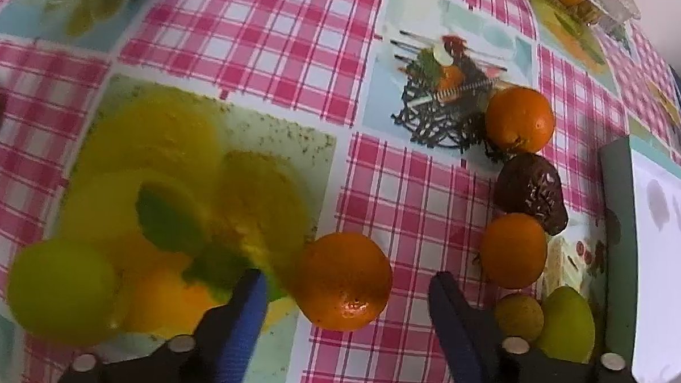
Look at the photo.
Would pushing the orange seen at (x=345, y=282) to the right, as seen from the camera, move it toward the yellow-green fruit seen at (x=60, y=289)? -> No.
Ignoring the half of the frame that the yellow-green fruit seen at (x=60, y=289) is missing from, which half remains to look at, right or left? -> Left.
